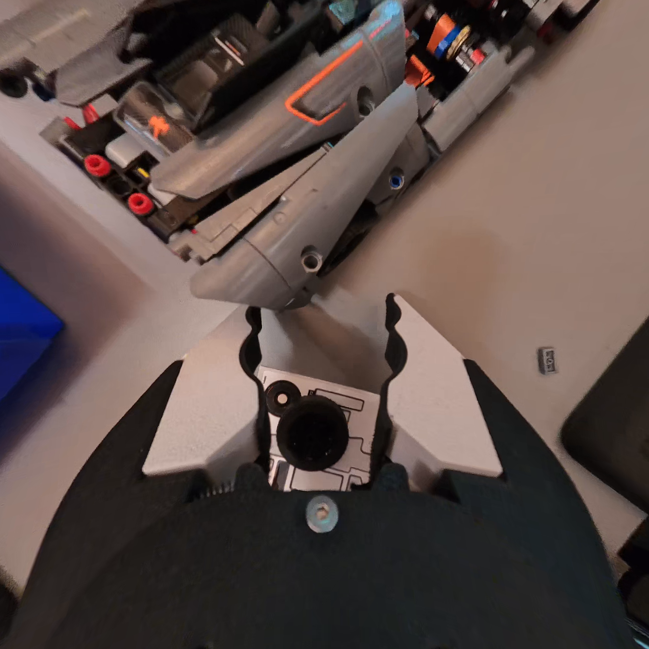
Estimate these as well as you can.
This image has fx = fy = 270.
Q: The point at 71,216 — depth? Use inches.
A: Approximately 6.5 in
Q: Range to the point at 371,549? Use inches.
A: Approximately 1.8 in
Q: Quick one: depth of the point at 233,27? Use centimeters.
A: Approximately 7.7 cm
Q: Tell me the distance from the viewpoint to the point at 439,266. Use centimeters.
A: Approximately 16.9 cm
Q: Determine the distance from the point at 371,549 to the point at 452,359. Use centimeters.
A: Approximately 6.2 cm
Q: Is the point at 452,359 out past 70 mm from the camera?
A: Yep
